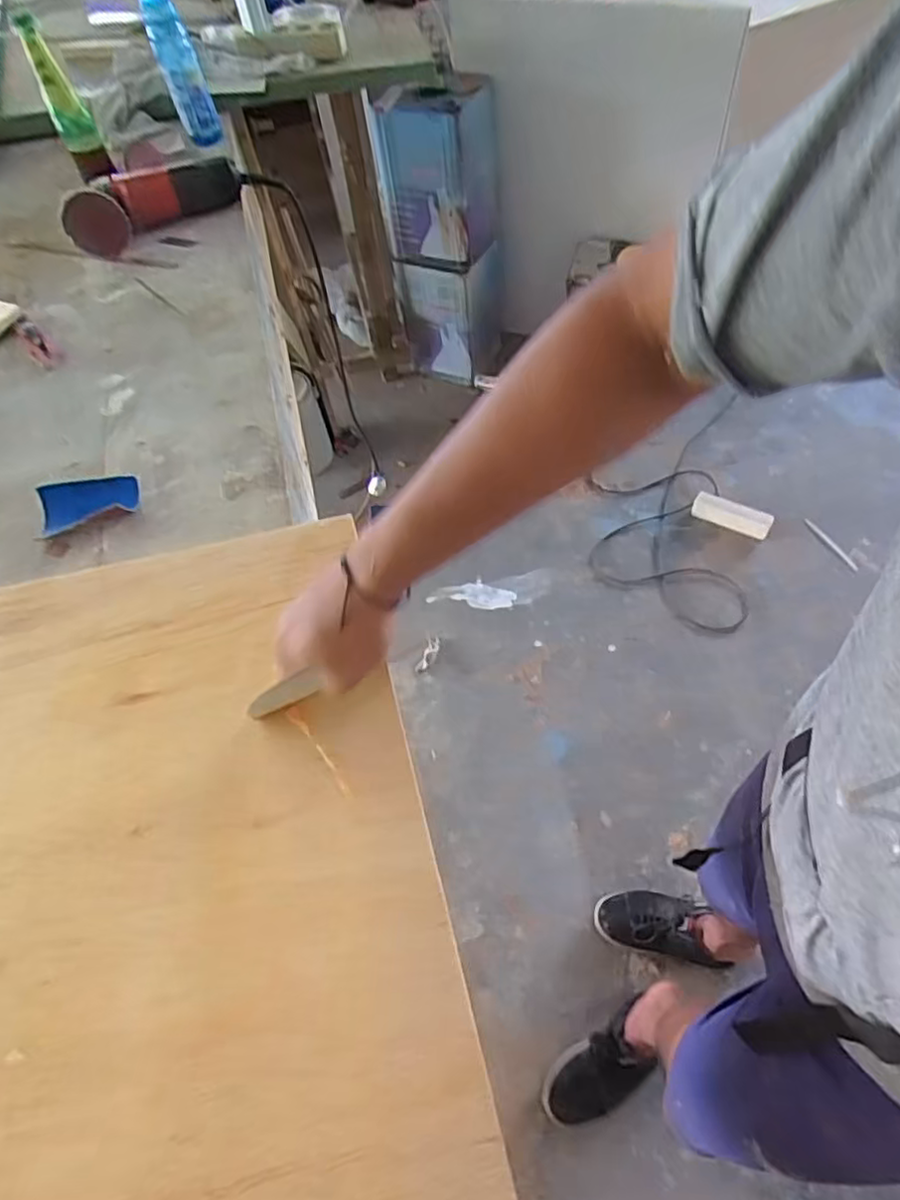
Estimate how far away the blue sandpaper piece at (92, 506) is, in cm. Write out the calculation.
Edges: (42, 512), (140, 498)
True size: about 10.9 cm
Size in the image = sqrt((140 - 42)^2 + (512 - 498)^2) = 99 px
Focal length: about 650 px
Depth = focal length * true size / size in the image = 650 * 10.9 / 99 = 71.6 cm
